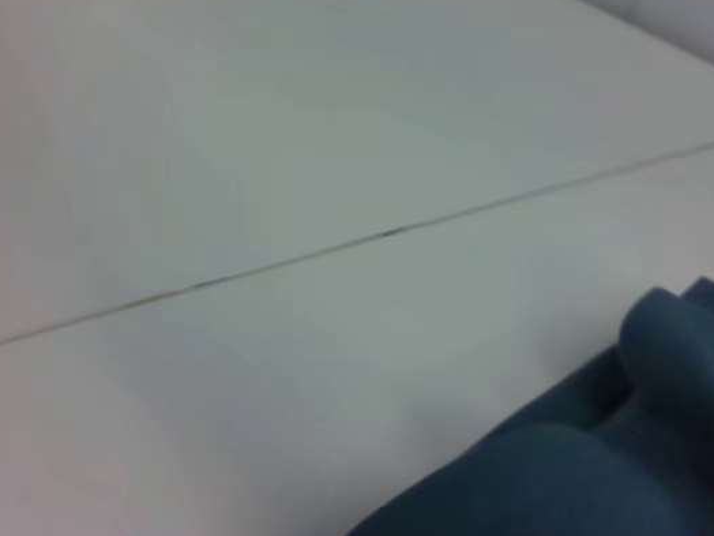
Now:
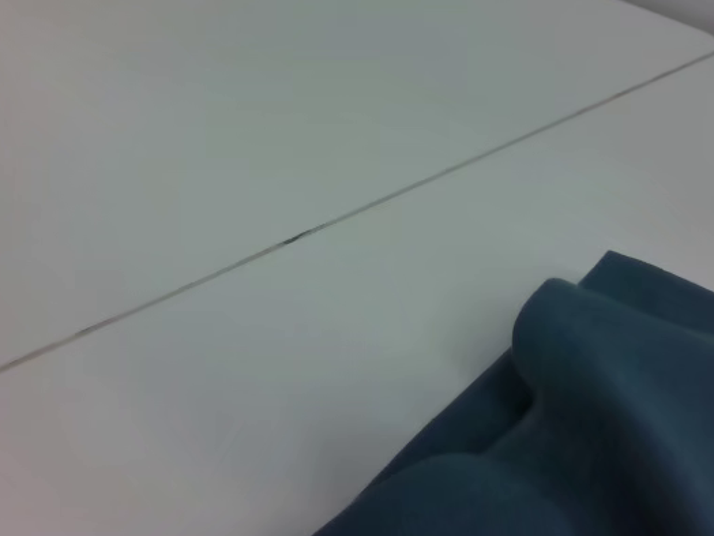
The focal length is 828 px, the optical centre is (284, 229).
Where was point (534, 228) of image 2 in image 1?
[620, 254]
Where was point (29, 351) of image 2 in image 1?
[149, 292]
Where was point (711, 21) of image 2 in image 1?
out of view
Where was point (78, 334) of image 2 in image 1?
[192, 285]
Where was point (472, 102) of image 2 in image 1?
[562, 134]
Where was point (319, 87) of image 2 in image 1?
[417, 101]
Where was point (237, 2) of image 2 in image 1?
[341, 14]
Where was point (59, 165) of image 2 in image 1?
[175, 137]
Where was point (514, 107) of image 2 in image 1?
[603, 143]
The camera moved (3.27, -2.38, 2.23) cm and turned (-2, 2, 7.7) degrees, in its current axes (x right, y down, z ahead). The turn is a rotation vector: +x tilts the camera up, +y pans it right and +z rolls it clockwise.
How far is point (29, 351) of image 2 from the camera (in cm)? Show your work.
Match in image 1: (149, 292)
Lens distortion: small
Without the rotation = (149, 292) rotated by (2, -2, -7.7) degrees = (127, 283)
Parallax in x = 127 - 29 = 98 px
Pixels from centre = 127 - 284 = -157 px
Depth = (focal length * move right - pixels from centre * move ahead) / parallax = (828 * 3.27 - (-157) * 2.23) / 98 = (2707.56 - (-350.11)) / 98 = 3057.67 / 98 = 31.2 cm
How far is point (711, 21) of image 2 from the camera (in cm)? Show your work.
Match in image 1: out of view, so can't triangulate
Depth by eye: about 68.2 cm
